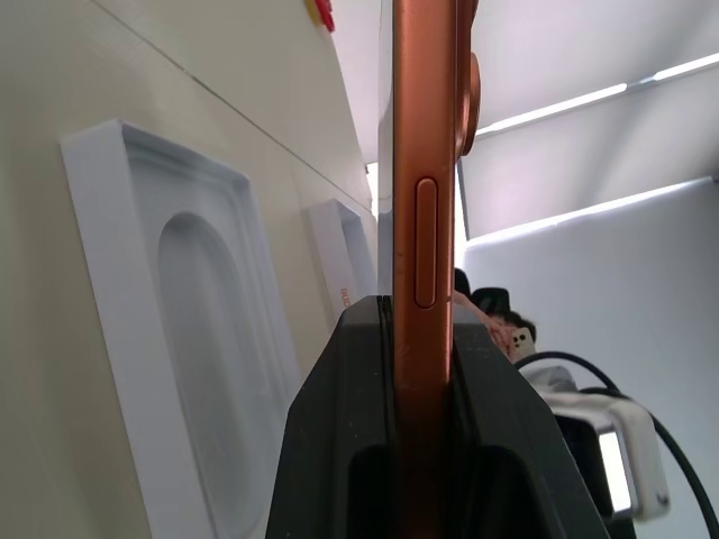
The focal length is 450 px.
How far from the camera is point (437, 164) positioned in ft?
0.208

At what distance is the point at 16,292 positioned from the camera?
11.3 cm

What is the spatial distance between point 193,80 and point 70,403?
7.39 inches

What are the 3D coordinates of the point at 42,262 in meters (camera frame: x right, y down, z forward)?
(-0.089, -0.003, 0.122)

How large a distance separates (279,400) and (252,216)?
100mm

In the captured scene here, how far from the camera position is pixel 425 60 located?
0.063 meters

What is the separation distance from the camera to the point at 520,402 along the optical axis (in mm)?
61

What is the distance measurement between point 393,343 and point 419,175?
0.025 m

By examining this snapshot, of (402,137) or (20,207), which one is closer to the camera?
(402,137)

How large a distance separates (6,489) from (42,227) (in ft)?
0.224

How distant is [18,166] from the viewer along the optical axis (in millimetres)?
123

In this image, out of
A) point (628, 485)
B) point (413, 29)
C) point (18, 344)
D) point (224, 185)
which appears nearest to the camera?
point (413, 29)

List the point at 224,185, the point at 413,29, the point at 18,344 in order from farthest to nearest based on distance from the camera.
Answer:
the point at 224,185 > the point at 18,344 > the point at 413,29

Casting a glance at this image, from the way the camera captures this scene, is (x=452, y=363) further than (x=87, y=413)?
No

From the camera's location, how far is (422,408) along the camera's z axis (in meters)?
0.065

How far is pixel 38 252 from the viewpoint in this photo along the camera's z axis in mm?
122

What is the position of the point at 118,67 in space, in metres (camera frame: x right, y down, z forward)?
(-0.099, -0.084, 0.179)

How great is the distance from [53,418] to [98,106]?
0.366 ft

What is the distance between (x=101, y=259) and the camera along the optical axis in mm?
140

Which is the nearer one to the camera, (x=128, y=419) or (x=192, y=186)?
(x=128, y=419)

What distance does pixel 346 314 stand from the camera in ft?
0.272

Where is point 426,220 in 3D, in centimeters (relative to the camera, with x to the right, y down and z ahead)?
(0.9, -0.7, 6.3)

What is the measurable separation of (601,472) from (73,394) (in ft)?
0.622
